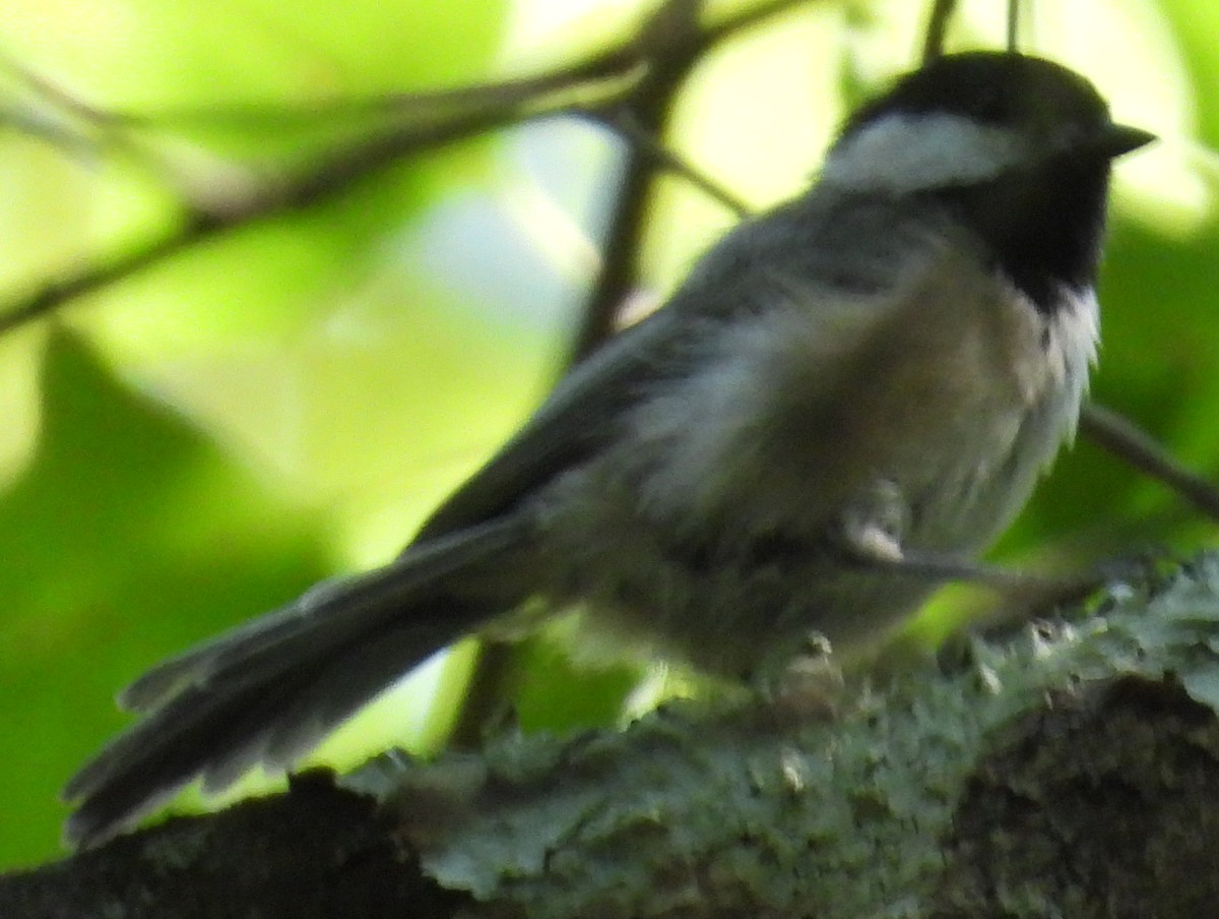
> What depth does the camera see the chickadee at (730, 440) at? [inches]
Depth: 9.3 inches.
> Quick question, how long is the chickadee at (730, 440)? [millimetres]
123 millimetres.
